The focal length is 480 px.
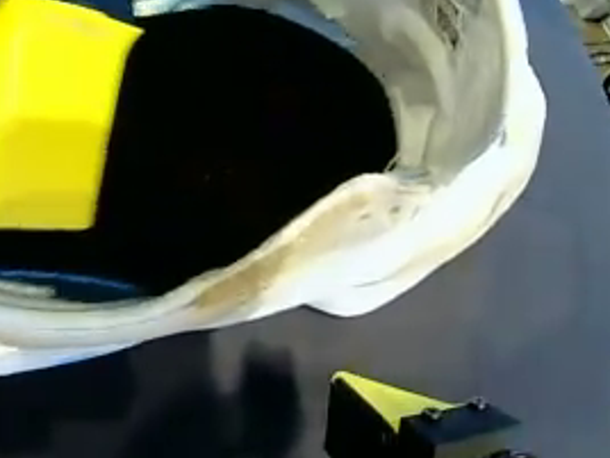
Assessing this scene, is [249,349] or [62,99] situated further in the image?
[249,349]

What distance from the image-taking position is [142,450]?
17.0 centimetres

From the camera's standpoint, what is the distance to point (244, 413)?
18.9 cm

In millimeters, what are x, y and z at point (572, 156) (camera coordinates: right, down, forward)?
(196, -46, 304)

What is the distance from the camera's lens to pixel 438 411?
0.087 m

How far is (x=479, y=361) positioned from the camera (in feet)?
0.772

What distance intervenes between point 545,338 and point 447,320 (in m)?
0.079

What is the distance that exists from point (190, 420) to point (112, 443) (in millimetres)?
32

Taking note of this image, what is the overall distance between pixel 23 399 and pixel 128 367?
0.045m

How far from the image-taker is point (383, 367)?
21.5 centimetres

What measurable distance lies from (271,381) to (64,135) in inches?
6.09

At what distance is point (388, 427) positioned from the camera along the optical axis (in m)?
0.087

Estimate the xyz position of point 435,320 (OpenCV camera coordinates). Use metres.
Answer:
(0.067, 0.044, 0.231)

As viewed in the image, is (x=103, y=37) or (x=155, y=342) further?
(x=155, y=342)

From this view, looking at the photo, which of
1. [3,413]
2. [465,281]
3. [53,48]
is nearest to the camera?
[53,48]

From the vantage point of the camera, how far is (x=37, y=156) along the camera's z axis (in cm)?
6.3

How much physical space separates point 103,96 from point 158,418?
14.8cm

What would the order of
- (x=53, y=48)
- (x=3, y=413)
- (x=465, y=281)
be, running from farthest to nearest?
(x=465, y=281) > (x=3, y=413) > (x=53, y=48)

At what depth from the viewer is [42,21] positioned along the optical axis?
0.183 ft

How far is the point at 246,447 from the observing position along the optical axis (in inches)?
7.31

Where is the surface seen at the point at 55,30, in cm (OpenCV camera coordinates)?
(-3.4, -2.9, 5.8)

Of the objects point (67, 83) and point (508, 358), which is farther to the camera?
point (508, 358)
